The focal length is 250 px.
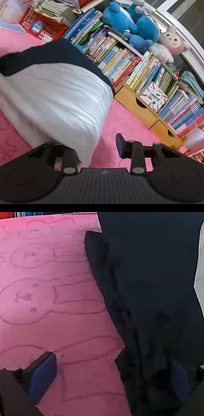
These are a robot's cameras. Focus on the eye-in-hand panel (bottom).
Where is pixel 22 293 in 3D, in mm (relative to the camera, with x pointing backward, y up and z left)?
(-232, 20, 78)

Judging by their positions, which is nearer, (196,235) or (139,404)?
(139,404)

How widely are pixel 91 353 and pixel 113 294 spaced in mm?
61

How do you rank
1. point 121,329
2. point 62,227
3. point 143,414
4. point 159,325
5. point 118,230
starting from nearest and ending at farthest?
point 143,414
point 159,325
point 121,329
point 118,230
point 62,227

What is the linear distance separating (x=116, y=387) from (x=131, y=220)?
15.7 centimetres

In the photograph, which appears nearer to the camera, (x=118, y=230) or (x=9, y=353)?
(x=9, y=353)

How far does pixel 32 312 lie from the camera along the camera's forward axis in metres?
0.208

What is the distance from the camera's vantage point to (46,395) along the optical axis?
0.478 feet

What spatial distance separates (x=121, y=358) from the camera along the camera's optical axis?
0.162m

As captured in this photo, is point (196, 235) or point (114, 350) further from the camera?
point (196, 235)

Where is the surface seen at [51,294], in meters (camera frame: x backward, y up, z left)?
(-0.232, 0.019, 0.049)

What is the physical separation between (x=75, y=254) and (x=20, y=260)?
2.74 inches

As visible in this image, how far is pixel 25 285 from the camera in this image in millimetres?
242

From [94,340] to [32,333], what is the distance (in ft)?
0.162

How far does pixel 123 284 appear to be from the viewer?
190 millimetres

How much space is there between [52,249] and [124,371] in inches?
8.42

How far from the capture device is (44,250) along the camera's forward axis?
12.10 inches

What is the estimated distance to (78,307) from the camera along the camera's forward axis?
21.6 centimetres

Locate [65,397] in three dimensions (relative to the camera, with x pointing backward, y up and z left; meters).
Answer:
(-0.145, -0.052, 0.023)

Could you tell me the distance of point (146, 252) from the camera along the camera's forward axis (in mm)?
202

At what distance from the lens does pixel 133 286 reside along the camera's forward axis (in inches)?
7.34

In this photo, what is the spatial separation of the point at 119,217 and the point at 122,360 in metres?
0.144

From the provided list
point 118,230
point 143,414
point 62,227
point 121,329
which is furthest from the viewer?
point 62,227
